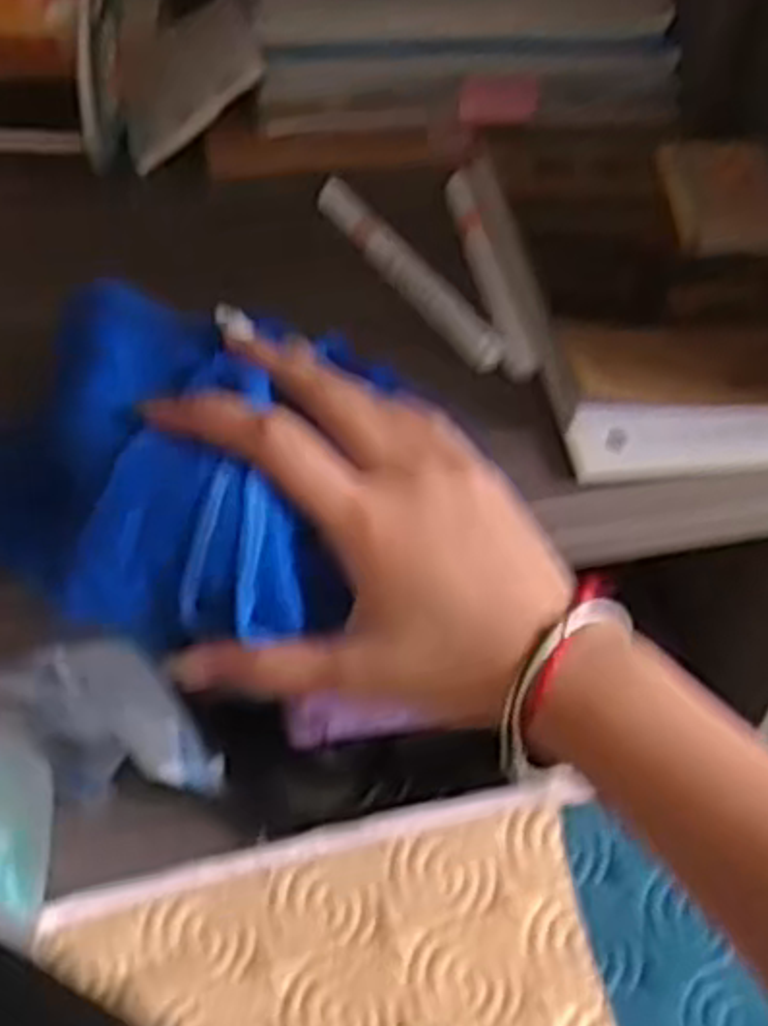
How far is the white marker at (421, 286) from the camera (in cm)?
52.2
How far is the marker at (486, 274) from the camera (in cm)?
53.1
